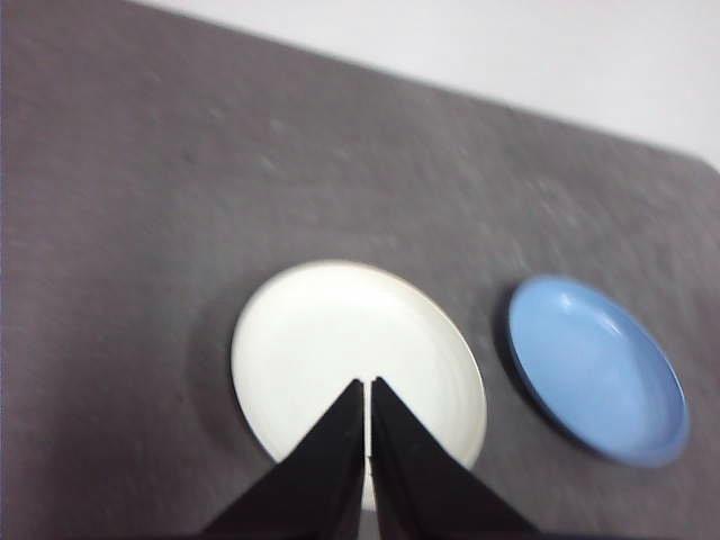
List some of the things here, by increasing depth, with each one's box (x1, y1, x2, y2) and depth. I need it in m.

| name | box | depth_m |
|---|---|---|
| white plate | [232, 261, 486, 468] | 0.418 |
| blue plate | [508, 276, 690, 467] | 0.520 |

